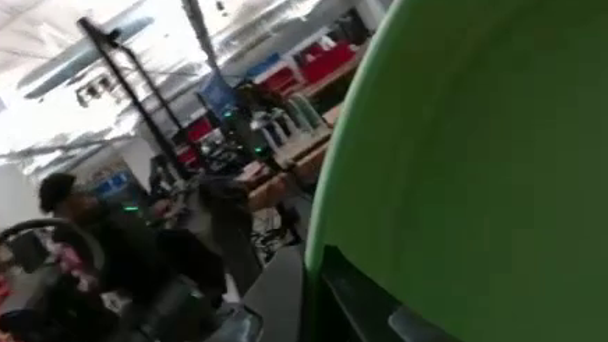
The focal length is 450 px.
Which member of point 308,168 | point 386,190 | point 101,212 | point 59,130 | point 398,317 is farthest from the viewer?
point 59,130

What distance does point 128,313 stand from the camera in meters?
0.305

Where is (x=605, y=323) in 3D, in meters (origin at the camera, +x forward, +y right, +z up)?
(0.132, 0.084, -0.043)

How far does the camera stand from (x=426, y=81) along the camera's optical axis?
12.3 cm

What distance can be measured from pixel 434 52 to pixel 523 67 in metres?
0.031

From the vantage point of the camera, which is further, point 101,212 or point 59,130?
point 59,130

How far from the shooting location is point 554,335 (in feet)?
0.428

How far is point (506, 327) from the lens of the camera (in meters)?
0.130

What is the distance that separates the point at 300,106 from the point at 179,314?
2.222 metres

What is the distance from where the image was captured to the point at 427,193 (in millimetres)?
130

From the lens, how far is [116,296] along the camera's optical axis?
307 millimetres

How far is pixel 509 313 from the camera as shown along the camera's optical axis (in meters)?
0.130

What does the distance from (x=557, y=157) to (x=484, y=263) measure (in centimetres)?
3.6

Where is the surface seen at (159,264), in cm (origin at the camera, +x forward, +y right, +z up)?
(34.8, -11.5, -7.4)

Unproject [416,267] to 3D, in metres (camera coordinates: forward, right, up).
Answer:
(0.129, 0.031, -0.027)

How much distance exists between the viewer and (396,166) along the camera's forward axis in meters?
0.125

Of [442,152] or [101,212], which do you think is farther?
[101,212]

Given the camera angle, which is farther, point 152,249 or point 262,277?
point 152,249

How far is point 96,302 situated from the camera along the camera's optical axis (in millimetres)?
293

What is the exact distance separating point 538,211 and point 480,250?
0.020 m

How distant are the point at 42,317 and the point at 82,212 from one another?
0.275ft

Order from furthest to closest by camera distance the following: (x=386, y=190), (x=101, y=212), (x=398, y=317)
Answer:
(x=101, y=212) → (x=386, y=190) → (x=398, y=317)

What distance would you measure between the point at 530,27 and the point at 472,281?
0.073 m
